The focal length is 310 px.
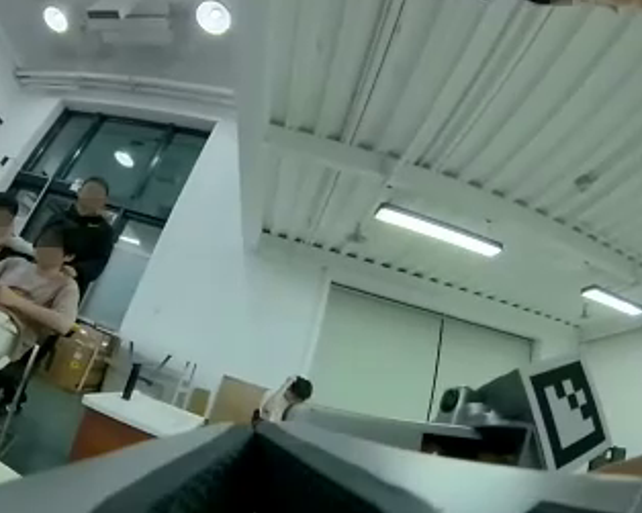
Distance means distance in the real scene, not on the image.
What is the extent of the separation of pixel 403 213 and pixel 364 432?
237.7 cm

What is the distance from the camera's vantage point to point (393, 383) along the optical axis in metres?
3.768

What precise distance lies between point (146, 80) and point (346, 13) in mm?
4230

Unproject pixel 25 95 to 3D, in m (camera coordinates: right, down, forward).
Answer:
(-5.603, -3.350, 3.936)

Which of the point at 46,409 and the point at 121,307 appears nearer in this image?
the point at 46,409

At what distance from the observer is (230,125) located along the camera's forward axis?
4560 mm

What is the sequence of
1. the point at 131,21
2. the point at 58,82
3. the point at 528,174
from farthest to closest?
the point at 58,82 → the point at 131,21 → the point at 528,174

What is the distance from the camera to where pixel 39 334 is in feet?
2.810

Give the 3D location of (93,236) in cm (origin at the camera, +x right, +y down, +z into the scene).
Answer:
(-133.5, -13.3, 150.6)

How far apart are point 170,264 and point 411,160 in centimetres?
293.9

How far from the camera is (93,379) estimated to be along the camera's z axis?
246.7cm

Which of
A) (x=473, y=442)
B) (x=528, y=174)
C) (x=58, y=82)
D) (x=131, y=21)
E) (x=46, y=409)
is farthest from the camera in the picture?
(x=58, y=82)

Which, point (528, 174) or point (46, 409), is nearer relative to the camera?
point (46, 409)

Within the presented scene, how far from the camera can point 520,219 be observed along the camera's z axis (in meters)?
2.476

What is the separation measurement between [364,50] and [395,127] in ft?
2.006

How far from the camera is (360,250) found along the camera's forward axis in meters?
3.863

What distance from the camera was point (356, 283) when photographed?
158.16 inches

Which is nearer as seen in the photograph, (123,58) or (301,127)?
(301,127)

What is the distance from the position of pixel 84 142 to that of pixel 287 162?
433.8 cm

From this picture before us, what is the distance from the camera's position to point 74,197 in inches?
152.03

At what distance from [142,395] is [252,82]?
188.9 cm

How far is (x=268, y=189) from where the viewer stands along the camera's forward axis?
3074mm

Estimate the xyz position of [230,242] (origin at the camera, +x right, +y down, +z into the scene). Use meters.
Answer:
(-1.157, -0.190, 3.823)
